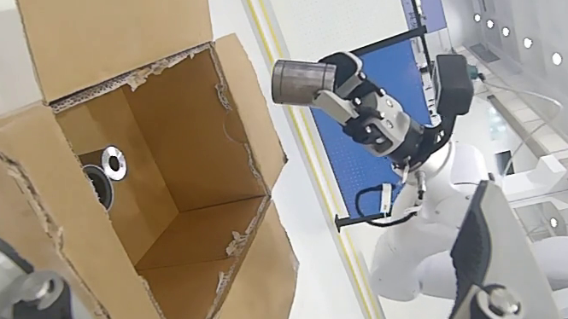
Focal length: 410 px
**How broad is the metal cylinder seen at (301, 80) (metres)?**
0.069 metres.

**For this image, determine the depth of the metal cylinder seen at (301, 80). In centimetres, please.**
46.1 centimetres.

